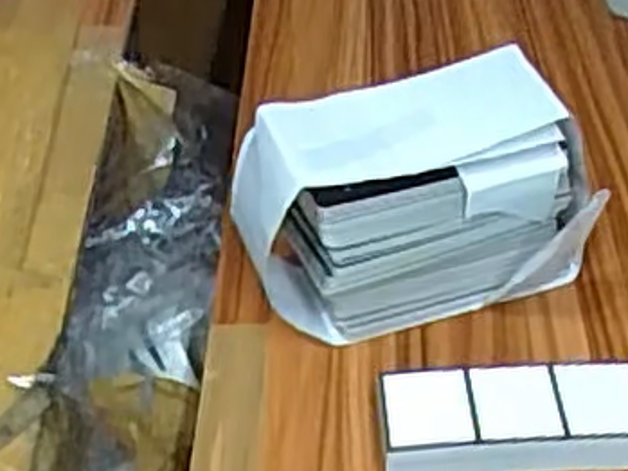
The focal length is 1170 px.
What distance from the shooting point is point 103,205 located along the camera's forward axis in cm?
64.4

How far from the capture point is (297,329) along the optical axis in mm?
486

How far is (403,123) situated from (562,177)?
69mm

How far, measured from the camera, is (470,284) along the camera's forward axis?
0.492 metres

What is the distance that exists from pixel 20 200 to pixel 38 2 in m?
0.176

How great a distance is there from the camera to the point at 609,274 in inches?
20.76

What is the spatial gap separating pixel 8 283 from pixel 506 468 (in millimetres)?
226

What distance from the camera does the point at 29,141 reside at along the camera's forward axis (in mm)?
594

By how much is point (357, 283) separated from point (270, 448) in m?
0.072

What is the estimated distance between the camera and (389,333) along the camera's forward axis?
49.3 cm

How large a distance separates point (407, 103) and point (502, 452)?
0.466 feet

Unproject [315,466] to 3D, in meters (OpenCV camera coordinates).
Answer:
(0.001, 0.087, 0.444)

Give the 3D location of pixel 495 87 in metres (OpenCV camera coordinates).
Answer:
(0.072, -0.059, 0.455)

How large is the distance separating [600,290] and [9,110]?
315 mm

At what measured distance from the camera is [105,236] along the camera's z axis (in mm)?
626

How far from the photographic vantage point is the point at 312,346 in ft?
1.598

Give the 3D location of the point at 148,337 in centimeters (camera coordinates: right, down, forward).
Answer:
(-8.4, 5.2, 60.9)

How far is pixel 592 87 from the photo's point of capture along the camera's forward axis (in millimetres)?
630
